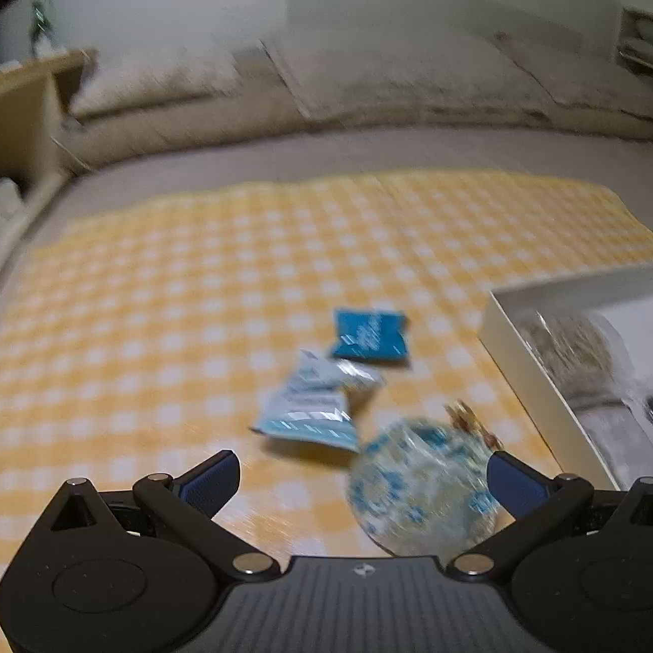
(1) With x increasing rightward, is the step dx from the image centre to the yellow checked cloth near (144, 338) positive?
Solution: no
(2) Is the yellow checked cloth near (144, 338) more or less of a hazard to an arm working on the left side of the view than to one on the right?
Solution: more
